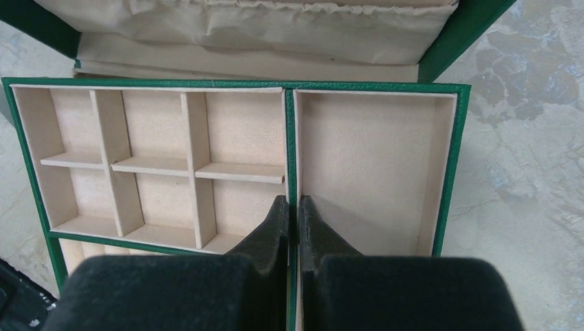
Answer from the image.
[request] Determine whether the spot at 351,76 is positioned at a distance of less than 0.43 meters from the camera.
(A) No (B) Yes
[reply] (B)
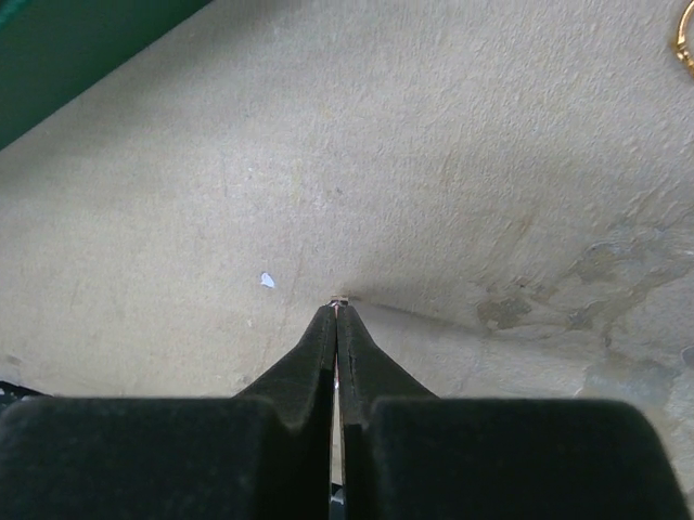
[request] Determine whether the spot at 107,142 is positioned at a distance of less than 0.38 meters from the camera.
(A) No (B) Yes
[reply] (B)
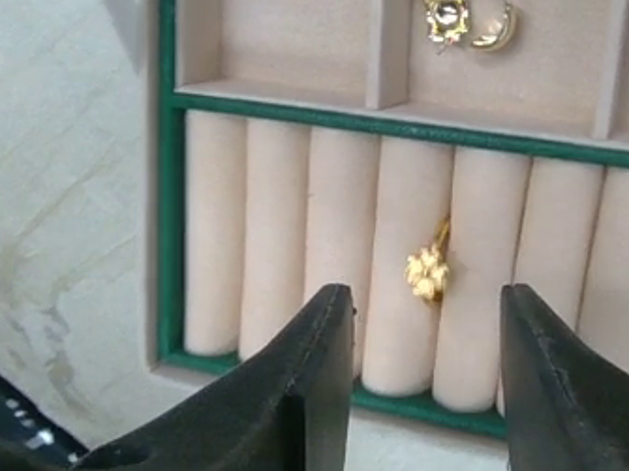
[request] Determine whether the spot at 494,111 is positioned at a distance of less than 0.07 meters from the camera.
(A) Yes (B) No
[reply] (B)
